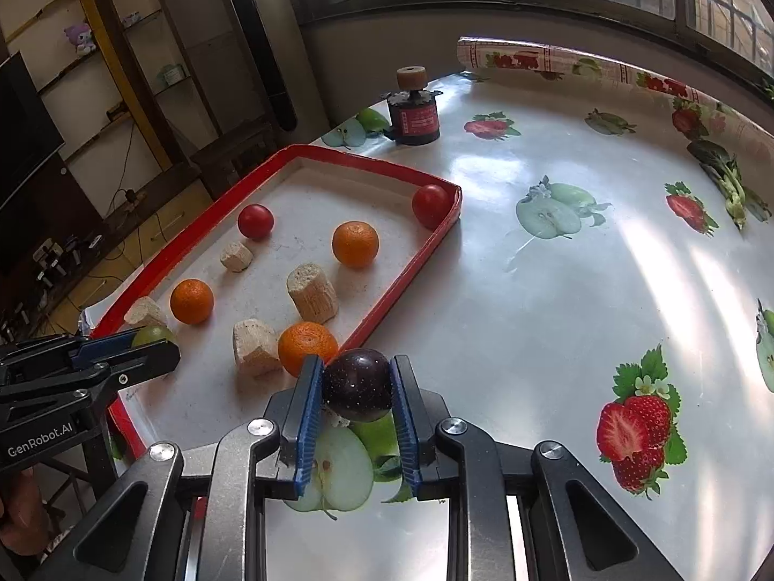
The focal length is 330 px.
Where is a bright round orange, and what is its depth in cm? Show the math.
Position in the image: (355, 240)
Edge pixels: (332, 244), (379, 244)
Size in pixels = 379 − 332 = 47 px
Real size ≈ 3.4 cm
Distance from the camera = focal length × real size ÷ size in pixels = 330 × 3.4 ÷ 47 = 23.9 cm
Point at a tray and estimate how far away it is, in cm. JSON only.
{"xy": [313, 189], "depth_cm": 32.8}
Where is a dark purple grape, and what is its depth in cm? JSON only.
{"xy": [355, 385], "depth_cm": 11.0}
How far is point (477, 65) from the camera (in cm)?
43.2
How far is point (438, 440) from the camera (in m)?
0.077
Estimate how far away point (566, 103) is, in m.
0.384
